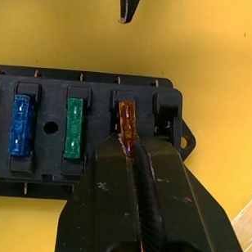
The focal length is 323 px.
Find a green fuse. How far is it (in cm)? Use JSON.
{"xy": [73, 128], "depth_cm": 10.2}
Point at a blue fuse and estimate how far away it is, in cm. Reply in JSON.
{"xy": [20, 124], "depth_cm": 10.0}
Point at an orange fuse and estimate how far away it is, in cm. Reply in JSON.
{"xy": [125, 115], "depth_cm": 10.6}
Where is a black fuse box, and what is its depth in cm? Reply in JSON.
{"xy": [51, 129], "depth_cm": 10.8}
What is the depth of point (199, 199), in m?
0.067
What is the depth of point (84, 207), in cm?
6.5
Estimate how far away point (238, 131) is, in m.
0.134
